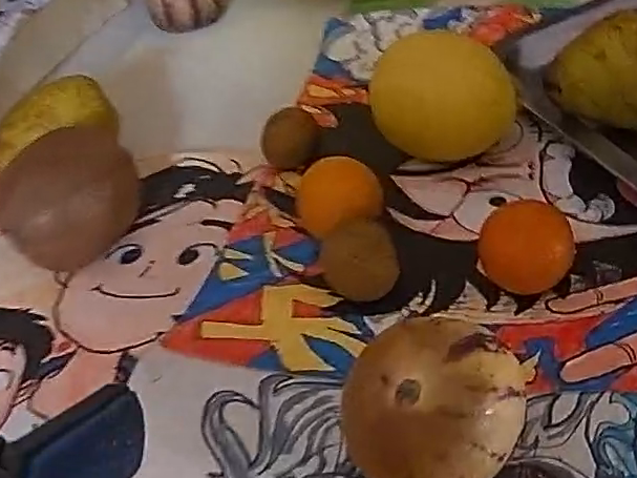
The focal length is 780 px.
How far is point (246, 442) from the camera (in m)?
0.222
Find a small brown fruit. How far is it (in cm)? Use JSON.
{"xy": [67, 198], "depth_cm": 29.4}
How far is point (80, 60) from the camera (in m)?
0.449
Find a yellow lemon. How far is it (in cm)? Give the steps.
Position in the image: (440, 94)
Endpoints: (370, 97), (516, 97)
Apparent span = 516 − 370 = 146 px
True span ≈ 6.1 cm
Depth = focal length × true span ÷ apparent span = 780 × 6.1 ÷ 146 = 32.6 cm
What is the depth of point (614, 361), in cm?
23.7
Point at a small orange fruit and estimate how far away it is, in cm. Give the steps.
Position in the image: (528, 245)
Endpoints: (479, 248), (575, 248)
Apparent span = 575 − 479 = 96 px
True span ≈ 3.3 cm
Depth = focal length × true span ÷ apparent span = 780 × 3.3 ÷ 96 = 26.8 cm
